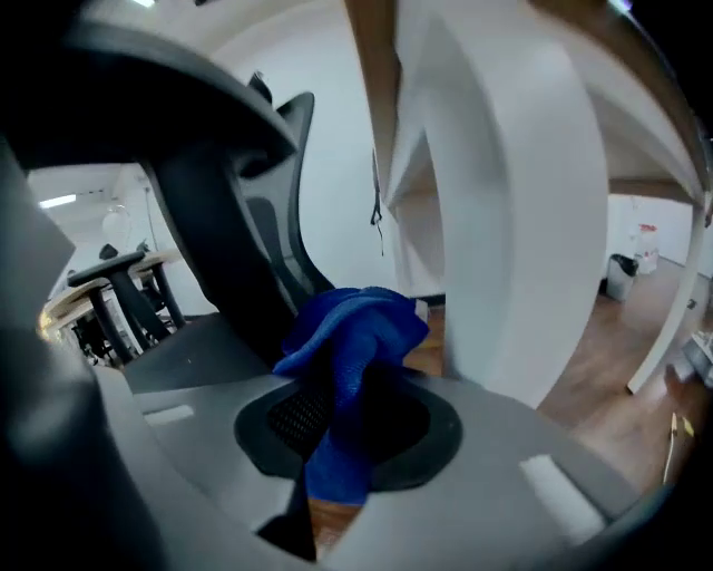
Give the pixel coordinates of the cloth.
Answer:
(354, 329)

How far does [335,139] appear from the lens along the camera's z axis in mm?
705

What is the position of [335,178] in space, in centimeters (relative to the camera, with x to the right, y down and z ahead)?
(-11.1, -53.1, 77.3)

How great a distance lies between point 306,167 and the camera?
2.523 feet

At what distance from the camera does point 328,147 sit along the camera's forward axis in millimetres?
723

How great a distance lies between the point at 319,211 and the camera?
2.738 ft

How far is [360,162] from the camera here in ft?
2.40

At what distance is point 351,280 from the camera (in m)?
0.93

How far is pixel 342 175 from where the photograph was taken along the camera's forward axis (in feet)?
2.50

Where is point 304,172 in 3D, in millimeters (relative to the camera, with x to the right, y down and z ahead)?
(-282, -590, 778)

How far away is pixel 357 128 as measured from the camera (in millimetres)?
673
